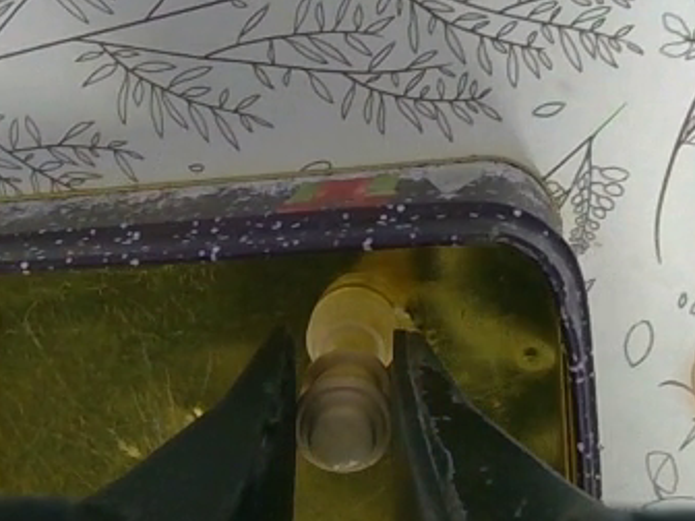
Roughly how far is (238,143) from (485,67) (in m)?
0.05

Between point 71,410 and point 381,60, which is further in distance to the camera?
point 71,410

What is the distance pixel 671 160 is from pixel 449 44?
0.154 ft

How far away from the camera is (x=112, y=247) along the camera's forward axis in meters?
0.13

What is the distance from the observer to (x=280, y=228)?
0.425 feet

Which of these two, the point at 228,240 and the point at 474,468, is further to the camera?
the point at 228,240

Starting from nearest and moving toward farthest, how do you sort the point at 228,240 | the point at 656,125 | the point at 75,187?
the point at 228,240 → the point at 656,125 → the point at 75,187

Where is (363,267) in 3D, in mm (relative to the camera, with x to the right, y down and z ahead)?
(3, 1, 174)

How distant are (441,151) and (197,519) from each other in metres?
0.11

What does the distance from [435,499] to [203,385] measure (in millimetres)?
117

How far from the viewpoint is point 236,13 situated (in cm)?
17.2

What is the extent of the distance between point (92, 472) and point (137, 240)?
0.09 meters

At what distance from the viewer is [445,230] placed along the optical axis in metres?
0.13

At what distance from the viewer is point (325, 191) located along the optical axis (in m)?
0.15

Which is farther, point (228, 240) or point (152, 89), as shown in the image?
point (152, 89)

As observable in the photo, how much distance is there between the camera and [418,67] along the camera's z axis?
16.9cm

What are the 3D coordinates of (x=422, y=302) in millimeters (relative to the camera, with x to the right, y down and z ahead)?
(15, 8, 174)

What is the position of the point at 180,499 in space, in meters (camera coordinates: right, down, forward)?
(-0.015, 0.021, 0.080)

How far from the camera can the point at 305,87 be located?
0.571 feet

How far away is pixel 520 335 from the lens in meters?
0.17

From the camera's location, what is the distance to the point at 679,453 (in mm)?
183

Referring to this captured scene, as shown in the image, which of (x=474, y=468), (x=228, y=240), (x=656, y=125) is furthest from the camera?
(x=656, y=125)
